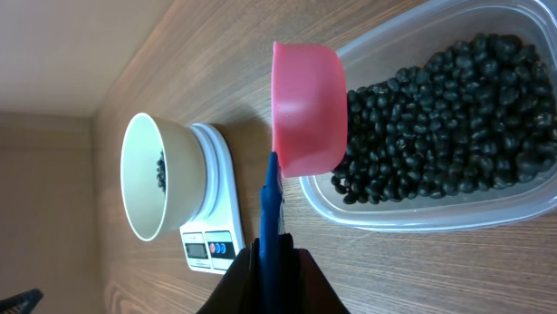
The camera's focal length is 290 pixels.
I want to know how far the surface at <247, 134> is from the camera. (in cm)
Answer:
Its depth is about 38.5 cm.
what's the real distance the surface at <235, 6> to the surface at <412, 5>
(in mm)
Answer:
Estimated: 253 mm.
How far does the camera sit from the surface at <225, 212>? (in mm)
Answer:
Approximately 384 mm.
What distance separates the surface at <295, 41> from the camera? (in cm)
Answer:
I'd say 32.2 cm.
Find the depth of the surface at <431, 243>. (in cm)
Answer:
It's roughly 22.6 cm from the lens.
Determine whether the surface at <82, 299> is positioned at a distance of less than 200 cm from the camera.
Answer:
yep
